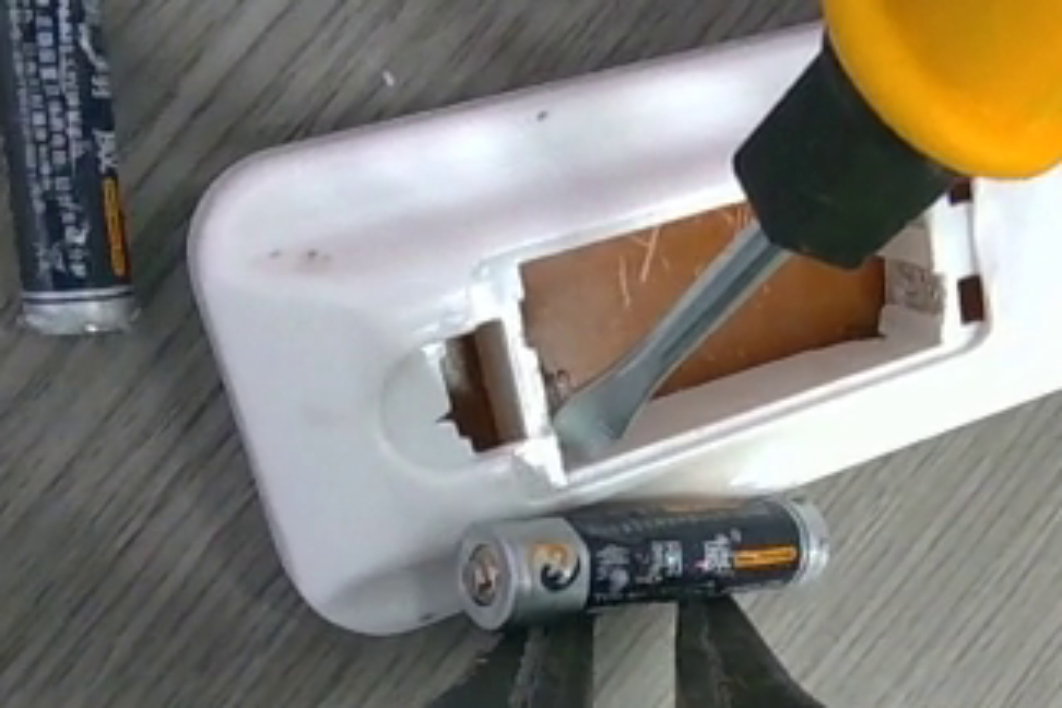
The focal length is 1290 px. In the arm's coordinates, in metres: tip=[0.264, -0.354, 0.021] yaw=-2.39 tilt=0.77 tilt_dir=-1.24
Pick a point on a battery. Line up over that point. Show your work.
Battery: at (54, 93)
Spot straight below the gripper: (608, 587)
Gap right in the image ≈ -0.056 m
Gap up in the image ≈ 0.055 m
Image right, in the arm's axes = (cos(yaw), sin(yaw)) = (cos(-2.39), sin(-2.39)) = (-0.731, -0.683)
Image up, in the arm's axes = (-sin(yaw), cos(yaw)) = (0.683, -0.731)
Move = gap right × image right + gap up × image up = -0.056 × (-0.731, -0.683) + 0.055 × (0.683, -0.731) = (0.079, -0.002) m
Goal = tip + move = (0.264, -0.354) + (0.079, -0.002) = (0.343, -0.356) m
Length of the move = √(0.079² + (-0.002)²) = 0.079 m
Lined up before moving (within 0.02 m)? 0.079 ≥ 0.02, so no
